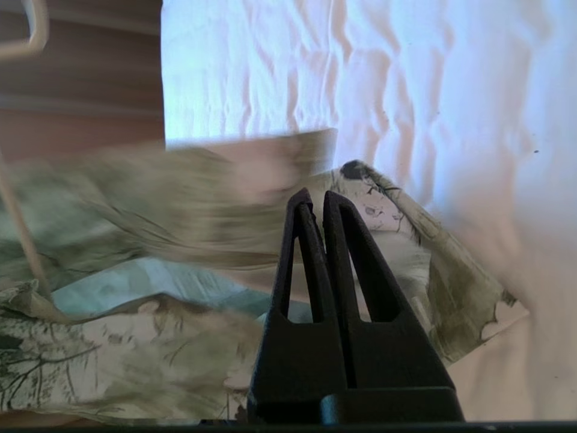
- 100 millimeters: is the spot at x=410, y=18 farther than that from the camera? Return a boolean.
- true
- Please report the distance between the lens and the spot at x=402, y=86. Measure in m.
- The camera is 0.316 meters from the spot at x=402, y=86.
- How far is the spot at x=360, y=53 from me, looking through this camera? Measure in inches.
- Close to 14.0 inches.
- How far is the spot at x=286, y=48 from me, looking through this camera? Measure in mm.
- 446 millimeters, roughly.
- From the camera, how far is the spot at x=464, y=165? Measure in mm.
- Roughly 267 millimeters from the viewpoint.
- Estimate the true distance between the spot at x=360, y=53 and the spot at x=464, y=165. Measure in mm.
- approx 156 millimeters
